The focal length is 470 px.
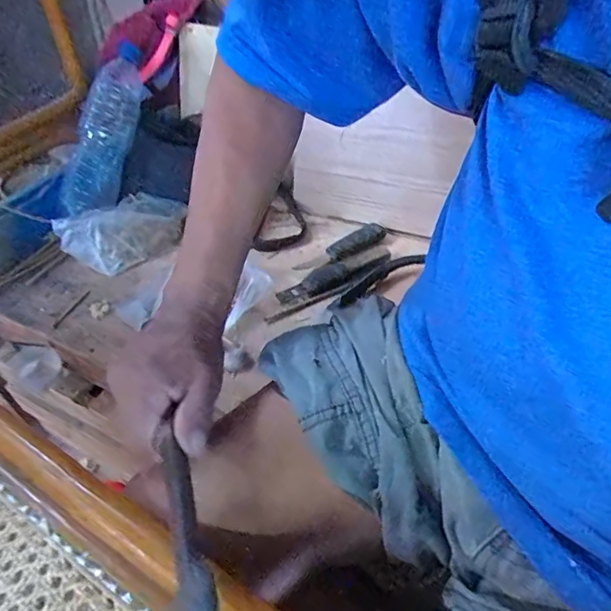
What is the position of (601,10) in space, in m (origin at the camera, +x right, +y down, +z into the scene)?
(0.106, -0.106, 0.170)

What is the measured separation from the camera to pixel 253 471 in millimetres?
317

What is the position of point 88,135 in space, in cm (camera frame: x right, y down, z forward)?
(-32.5, -25.5, 71.0)

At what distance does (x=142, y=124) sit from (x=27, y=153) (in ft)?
0.85

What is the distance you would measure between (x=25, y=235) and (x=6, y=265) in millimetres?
48

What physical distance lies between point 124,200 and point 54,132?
28.2cm

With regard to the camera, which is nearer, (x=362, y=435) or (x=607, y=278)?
(x=607, y=278)

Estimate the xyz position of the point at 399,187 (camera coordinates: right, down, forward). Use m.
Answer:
(0.134, -0.168, 0.672)

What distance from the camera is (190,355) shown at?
0.32 m

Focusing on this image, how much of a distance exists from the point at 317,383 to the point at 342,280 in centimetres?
28.0

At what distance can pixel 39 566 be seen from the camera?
29.3 cm

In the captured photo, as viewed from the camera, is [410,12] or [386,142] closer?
[410,12]

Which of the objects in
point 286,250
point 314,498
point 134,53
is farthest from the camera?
point 134,53

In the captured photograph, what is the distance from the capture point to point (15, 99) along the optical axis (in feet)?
2.85

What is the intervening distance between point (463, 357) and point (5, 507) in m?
0.32

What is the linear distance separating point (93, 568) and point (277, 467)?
124 mm

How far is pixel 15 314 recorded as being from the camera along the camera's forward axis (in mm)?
610

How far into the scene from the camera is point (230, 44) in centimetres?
34.9

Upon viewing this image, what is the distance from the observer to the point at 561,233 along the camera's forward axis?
0.685 ft

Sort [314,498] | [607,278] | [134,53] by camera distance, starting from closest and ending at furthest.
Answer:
[607,278] → [314,498] → [134,53]

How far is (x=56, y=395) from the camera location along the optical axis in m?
0.60

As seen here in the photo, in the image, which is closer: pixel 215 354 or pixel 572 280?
pixel 572 280

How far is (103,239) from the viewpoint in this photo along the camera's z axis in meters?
0.67
